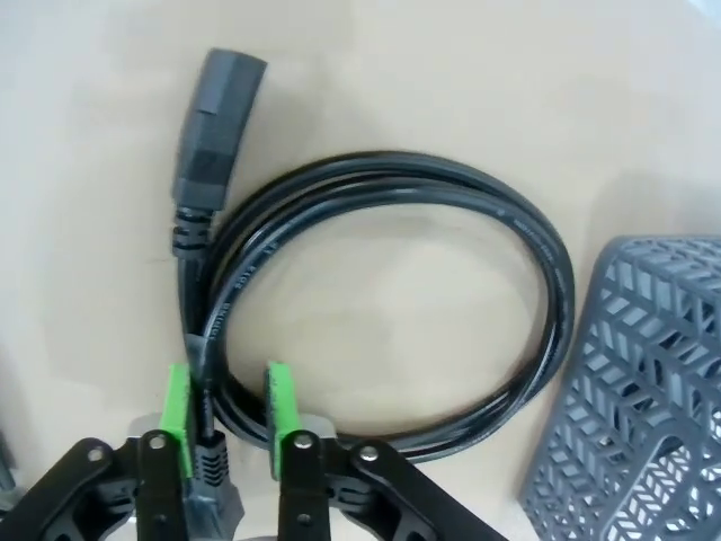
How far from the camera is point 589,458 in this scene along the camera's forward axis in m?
0.179

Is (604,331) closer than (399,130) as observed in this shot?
No

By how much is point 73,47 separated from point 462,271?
0.159m

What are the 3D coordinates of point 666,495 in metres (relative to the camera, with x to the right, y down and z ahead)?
(0.133, 0.094, 0.123)

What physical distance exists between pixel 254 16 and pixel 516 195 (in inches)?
4.32

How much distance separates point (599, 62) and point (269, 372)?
179 millimetres

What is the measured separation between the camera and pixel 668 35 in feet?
0.435

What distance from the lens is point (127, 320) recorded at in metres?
0.128

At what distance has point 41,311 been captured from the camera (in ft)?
0.389

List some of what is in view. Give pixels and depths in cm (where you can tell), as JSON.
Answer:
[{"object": "cable", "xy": [540, 244]}, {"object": "table", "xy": [452, 69], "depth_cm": 12.2}, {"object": "grey basket", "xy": [631, 383], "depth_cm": 15.4}]

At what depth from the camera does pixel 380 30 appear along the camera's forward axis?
11.2 cm

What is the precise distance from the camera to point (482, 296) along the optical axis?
6.23 inches

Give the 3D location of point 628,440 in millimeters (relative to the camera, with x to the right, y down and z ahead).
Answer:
(126, 76, 153)

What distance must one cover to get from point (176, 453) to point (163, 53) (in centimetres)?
11.2

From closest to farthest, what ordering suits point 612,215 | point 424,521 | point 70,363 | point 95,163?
1. point 424,521
2. point 95,163
3. point 70,363
4. point 612,215

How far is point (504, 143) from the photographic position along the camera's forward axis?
0.137 meters

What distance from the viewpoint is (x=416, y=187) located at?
5.06 inches

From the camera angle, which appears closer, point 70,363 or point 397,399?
point 70,363
